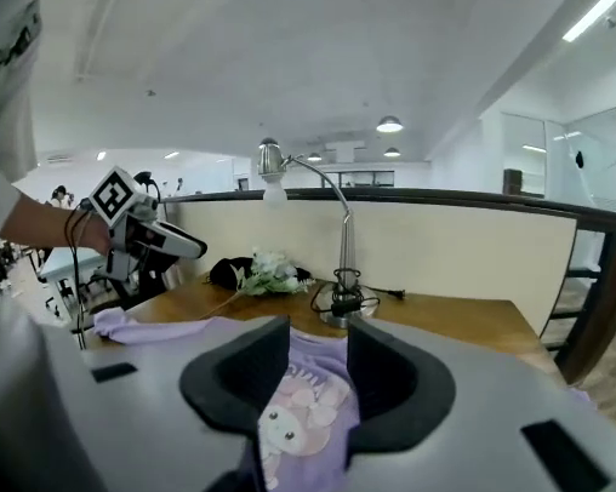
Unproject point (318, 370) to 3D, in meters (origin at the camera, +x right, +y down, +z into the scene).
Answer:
(0.014, 0.205, 0.273)

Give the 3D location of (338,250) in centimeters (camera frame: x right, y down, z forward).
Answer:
(9.1, 1.3, 53.3)

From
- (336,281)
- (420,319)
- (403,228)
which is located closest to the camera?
(420,319)

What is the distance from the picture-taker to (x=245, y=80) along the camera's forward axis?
8.608 ft

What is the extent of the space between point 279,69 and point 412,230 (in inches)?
148.39

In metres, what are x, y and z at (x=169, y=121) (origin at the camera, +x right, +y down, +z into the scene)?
(-2.867, -2.421, 2.724)

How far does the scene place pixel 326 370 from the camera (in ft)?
0.887

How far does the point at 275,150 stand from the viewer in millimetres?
319

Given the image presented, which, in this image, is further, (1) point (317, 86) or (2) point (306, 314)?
(1) point (317, 86)

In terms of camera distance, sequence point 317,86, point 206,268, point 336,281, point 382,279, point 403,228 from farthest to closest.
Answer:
point 317,86
point 206,268
point 336,281
point 382,279
point 403,228

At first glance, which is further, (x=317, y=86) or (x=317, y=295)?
(x=317, y=86)

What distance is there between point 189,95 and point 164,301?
165.92 inches

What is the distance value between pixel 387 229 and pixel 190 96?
4.433 metres

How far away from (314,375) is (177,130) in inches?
188.03

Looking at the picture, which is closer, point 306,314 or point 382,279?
point 306,314

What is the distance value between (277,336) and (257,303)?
415mm

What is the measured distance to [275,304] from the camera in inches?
18.60

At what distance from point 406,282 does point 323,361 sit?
32.0cm

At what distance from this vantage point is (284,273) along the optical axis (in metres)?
0.492

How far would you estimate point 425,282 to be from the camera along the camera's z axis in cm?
44.4

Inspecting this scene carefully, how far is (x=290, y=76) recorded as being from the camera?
260.6cm

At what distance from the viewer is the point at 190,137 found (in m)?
3.448

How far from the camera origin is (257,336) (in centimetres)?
8.3
